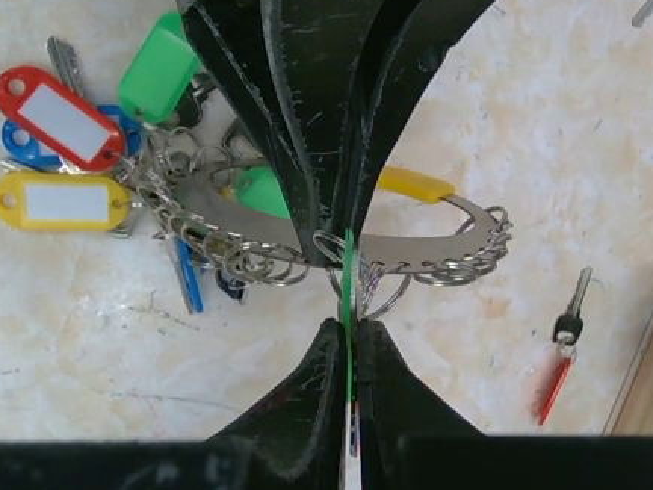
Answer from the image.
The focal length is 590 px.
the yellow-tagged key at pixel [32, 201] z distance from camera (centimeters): 23
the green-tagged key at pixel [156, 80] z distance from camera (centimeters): 23
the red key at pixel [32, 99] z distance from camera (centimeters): 21
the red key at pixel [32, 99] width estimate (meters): 0.02
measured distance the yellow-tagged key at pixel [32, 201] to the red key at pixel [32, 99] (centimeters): 4
